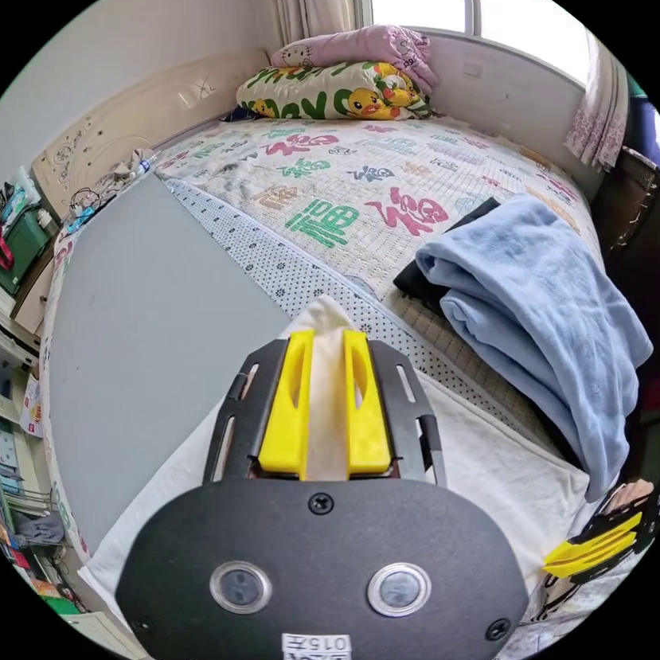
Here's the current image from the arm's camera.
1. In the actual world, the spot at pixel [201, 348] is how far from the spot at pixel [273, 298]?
121 millimetres
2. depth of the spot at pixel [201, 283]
329 millimetres
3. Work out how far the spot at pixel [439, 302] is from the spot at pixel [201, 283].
361 millimetres
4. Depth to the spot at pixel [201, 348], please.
271 millimetres
